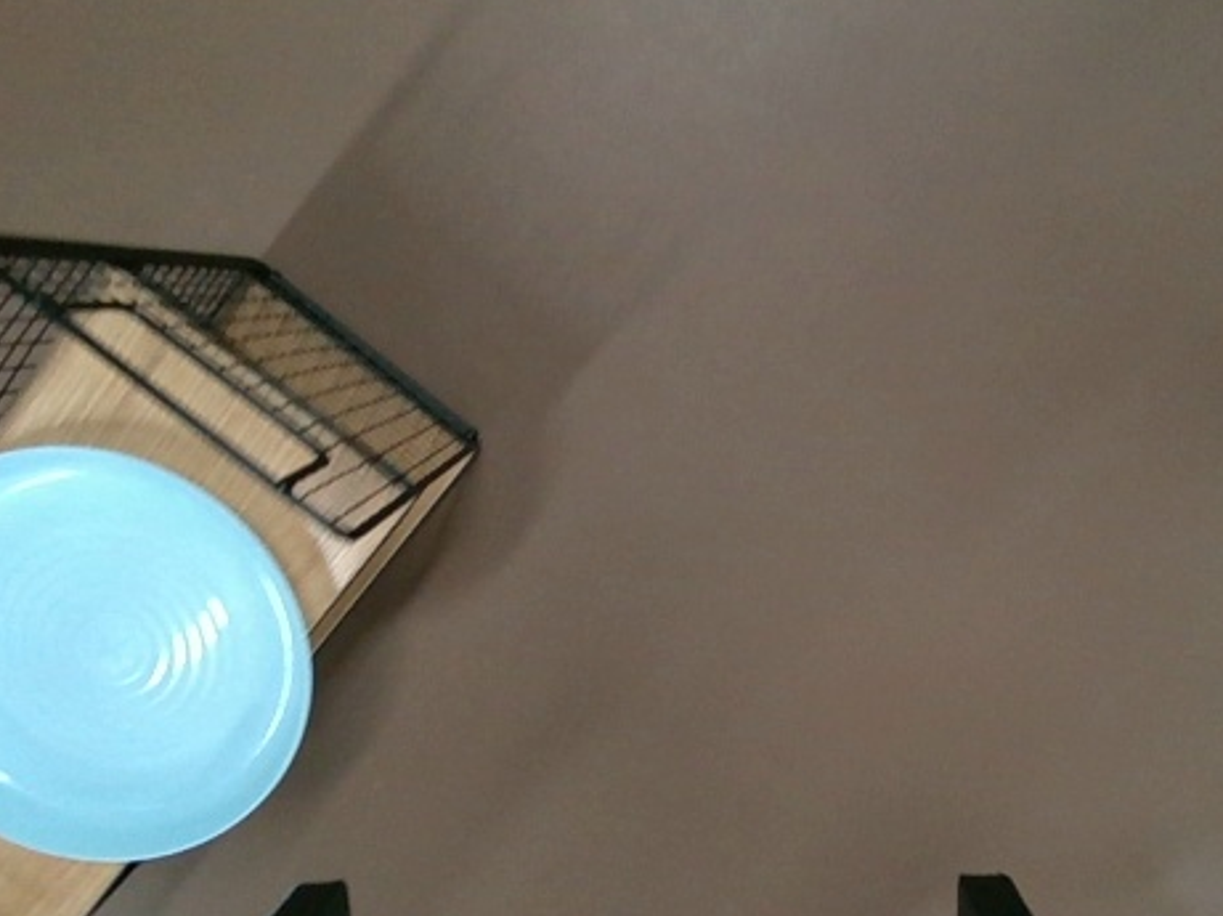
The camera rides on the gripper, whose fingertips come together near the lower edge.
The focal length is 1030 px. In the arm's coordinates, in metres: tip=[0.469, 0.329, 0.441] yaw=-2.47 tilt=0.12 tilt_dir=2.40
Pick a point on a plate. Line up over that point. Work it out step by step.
Plate: pixel (88, 641)
Spot straight below the gripper: (682, 445)
Error right in the picture: about -0.253 m
Error up in the picture: about -0.052 m
Picture right, in the arm's axes = (cos(yaw), sin(yaw)) = (cos(-2.47), sin(-2.47)) = (-0.783, -0.622)
Picture up, in the arm's axes = (-sin(yaw), cos(yaw)) = (0.622, -0.783)
Move = error right * picture right + error up * picture up = -0.253 * (-0.783, -0.622) + (-0.052) * (0.622, -0.783) = (0.166, 0.198) m
New position = tip + move = (0.469, 0.329) + (0.166, 0.198) = (0.635, 0.527) m
Length of the move = sqrt(0.166^2 + 0.198^2) = 0.258 m
Lined up to begin with (within 0.02 m)? 0.258 >= 0.02, so no
